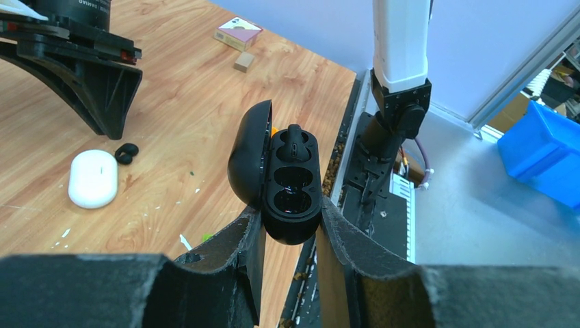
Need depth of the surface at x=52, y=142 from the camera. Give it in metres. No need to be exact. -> 0.32 m.
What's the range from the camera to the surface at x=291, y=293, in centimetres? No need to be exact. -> 30 cm from the camera.
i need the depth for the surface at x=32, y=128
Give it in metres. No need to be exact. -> It's roughly 0.32 m from the lens.
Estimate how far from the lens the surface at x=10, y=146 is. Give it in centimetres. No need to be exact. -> I'd say 30 cm.
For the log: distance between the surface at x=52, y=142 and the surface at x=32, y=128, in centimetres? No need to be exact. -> It comes to 3 cm.
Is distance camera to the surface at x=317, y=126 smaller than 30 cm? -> No
